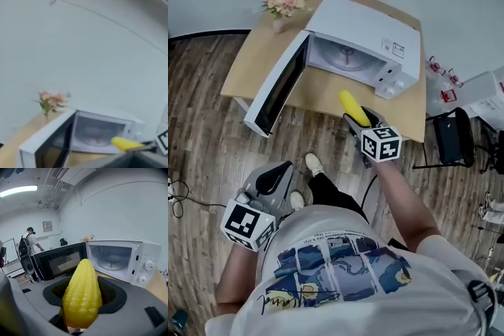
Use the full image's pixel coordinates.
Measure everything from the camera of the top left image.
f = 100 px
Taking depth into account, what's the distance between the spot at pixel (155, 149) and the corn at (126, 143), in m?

0.112

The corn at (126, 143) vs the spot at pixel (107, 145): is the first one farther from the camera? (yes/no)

no

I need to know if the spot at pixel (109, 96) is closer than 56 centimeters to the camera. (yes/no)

no

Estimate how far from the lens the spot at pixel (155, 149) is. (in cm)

19.0

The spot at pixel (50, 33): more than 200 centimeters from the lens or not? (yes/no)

no

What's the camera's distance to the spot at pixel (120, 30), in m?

1.404

